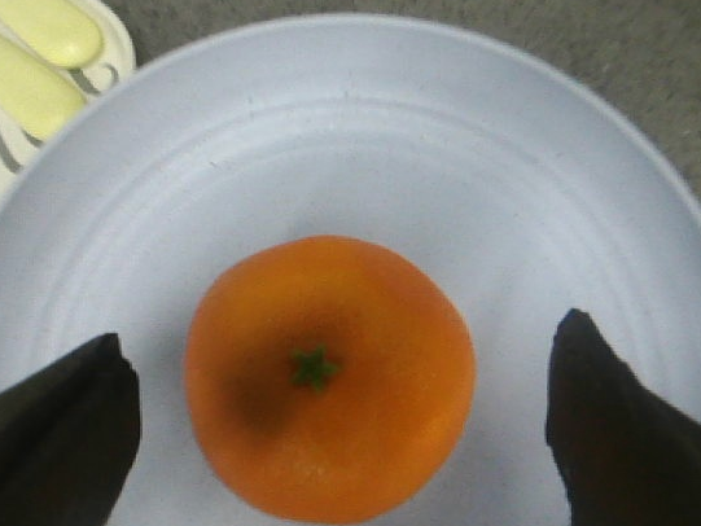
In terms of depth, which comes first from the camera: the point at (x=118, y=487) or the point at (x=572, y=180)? The point at (x=118, y=487).
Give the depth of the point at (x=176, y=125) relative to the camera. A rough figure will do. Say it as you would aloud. Two hundred three millimetres.
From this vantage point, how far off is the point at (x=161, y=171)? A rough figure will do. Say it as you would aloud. Two hundred five millimetres.
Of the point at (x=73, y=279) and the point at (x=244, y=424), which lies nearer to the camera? The point at (x=244, y=424).
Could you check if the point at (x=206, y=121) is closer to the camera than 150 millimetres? No.
